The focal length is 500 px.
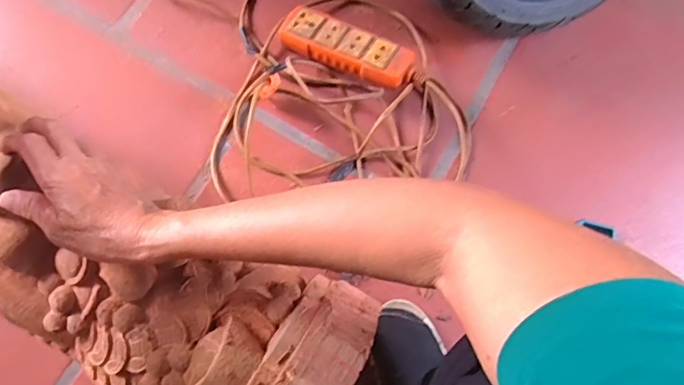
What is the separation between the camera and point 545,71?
816 millimetres

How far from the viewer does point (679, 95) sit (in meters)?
0.836

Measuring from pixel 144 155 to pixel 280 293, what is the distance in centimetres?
38.7

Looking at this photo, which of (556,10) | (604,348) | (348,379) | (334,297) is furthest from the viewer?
(556,10)

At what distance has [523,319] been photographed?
0.737ft

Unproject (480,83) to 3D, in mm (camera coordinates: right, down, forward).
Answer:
(202, -161, 770)

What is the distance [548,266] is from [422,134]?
49.7cm

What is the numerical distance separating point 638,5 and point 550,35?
0.142 m

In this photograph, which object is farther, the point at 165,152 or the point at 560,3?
the point at 560,3

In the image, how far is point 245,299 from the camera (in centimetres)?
39.9

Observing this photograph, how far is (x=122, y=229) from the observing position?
13.68 inches

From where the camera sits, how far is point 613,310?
0.209 metres

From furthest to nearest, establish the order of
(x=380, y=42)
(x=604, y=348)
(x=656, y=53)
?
(x=656, y=53), (x=380, y=42), (x=604, y=348)

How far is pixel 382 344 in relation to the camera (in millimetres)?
629

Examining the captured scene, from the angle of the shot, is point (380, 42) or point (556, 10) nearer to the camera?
point (380, 42)

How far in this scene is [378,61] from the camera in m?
0.685

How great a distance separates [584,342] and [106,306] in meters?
0.345

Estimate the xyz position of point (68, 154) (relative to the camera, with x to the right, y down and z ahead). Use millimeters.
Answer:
(-215, -30, 372)

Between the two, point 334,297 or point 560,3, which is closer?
point 334,297

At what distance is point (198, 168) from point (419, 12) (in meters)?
0.412

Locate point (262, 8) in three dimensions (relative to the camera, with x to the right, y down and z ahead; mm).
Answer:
(-123, -281, 760)

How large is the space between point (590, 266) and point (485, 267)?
46mm

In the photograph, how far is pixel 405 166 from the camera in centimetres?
71.9
